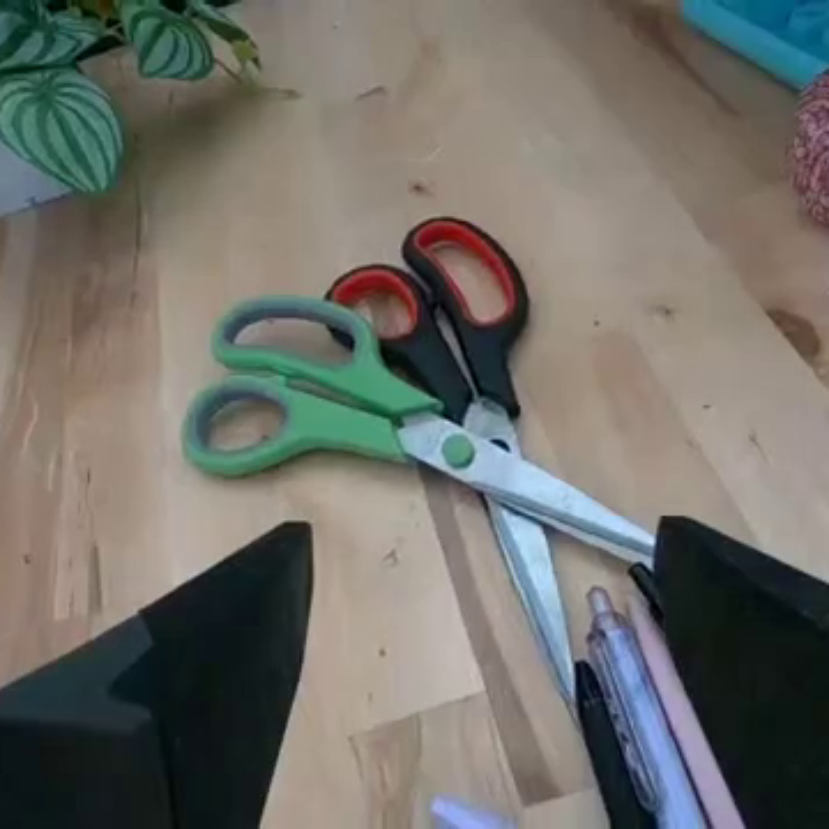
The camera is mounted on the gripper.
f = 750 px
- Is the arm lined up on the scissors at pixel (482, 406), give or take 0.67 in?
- No
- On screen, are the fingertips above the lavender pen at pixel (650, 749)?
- Yes
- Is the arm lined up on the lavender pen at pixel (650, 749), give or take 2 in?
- No
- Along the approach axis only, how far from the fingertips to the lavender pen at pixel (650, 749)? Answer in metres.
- Approximately 0.046 m
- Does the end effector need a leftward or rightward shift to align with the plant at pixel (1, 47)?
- Left
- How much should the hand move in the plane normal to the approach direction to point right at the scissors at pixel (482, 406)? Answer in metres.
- 0.014 m right; 0.029 m down
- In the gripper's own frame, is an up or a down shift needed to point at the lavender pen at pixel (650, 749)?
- Down
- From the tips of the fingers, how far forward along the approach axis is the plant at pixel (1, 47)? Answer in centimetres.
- Approximately 26.3 cm
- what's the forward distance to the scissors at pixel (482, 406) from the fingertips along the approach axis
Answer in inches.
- Approximately 5.7 in
